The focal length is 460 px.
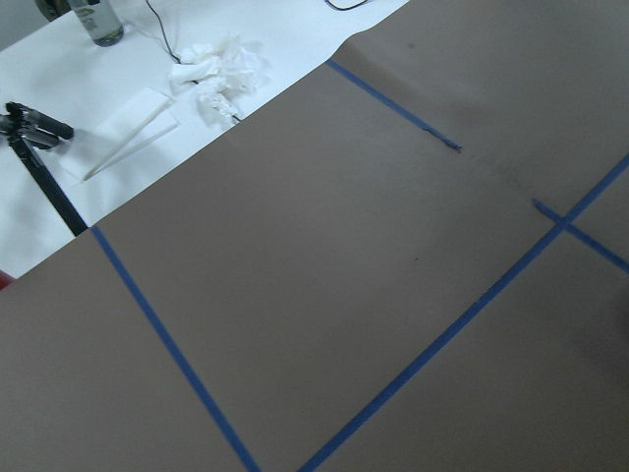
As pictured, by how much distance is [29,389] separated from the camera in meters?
0.490

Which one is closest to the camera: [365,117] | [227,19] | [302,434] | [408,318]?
[302,434]

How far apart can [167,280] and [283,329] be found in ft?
0.503

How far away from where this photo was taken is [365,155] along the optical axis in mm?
577

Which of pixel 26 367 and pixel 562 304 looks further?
pixel 26 367

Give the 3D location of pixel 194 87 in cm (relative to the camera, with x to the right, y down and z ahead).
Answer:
(-21.8, -27.4, 82.6)

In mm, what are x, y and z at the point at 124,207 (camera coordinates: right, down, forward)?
(-246, -40, 590)

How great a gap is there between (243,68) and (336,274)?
500 mm

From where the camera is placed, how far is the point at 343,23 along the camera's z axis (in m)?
0.860

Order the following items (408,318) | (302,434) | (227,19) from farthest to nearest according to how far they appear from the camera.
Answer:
(227,19), (408,318), (302,434)

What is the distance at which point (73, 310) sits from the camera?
529 millimetres

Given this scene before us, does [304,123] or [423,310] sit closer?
[423,310]

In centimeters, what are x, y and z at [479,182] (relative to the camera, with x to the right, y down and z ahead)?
(19.2, -6.6, 53.5)

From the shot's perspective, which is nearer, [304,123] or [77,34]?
[304,123]

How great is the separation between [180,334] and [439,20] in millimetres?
570

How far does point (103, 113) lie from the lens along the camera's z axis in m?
0.822

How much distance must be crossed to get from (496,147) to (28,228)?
0.720 metres

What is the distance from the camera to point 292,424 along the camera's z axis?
43.7 cm

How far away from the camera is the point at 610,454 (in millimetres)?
389

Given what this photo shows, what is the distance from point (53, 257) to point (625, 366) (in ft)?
2.093

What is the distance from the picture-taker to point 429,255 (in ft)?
1.643

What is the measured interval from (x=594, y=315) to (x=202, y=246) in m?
0.424

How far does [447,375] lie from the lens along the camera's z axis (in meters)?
0.439
